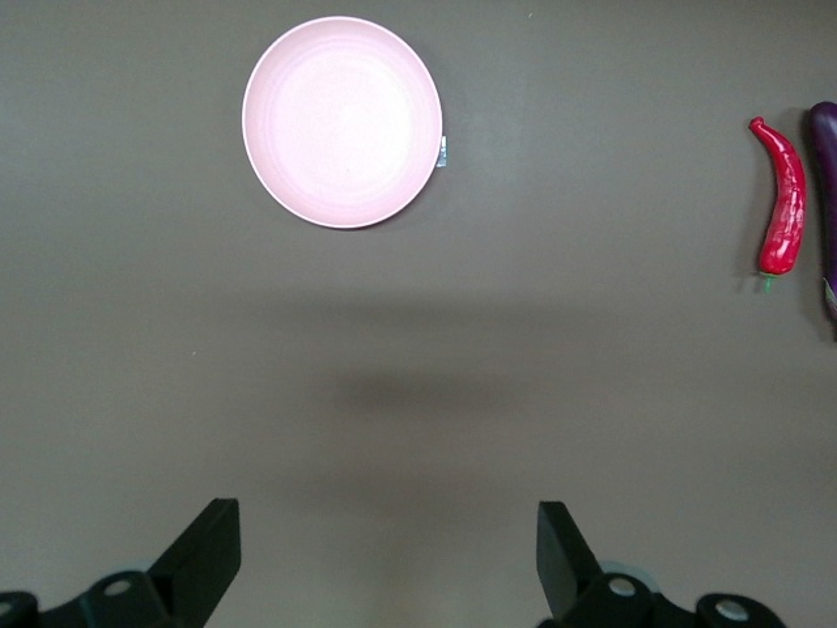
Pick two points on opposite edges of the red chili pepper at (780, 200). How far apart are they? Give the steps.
Actual span ≈ 14.2 cm
Opposite edges: (776, 131), (785, 272)
Span in the image = √((785 - 776)² + (272 - 131)²) = 141 px
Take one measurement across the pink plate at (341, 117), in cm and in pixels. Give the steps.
Actual span ≈ 19.9 cm
Opposite edges: (242, 122), (441, 122)
Span in the image = 441 - 242 = 199 px
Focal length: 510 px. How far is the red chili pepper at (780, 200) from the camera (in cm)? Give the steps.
Depth = focal length · actual span / span in the image = 510 · 14.2 / 141 = 51.4 cm
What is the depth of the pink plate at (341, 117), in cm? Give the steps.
Depth = focal length · actual span / span in the image = 510 · 19.9 / 199 = 51.0 cm
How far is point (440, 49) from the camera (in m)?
0.504
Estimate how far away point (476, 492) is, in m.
0.604
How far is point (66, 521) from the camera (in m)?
0.631
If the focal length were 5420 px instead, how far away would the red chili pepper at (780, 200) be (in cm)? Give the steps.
Depth = focal length · actual span / span in the image = 5420 · 14.2 / 141 = 545.8 cm
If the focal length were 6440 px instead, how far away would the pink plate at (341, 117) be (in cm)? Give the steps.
Depth = focal length · actual span / span in the image = 6440 · 19.9 / 199 = 644.0 cm
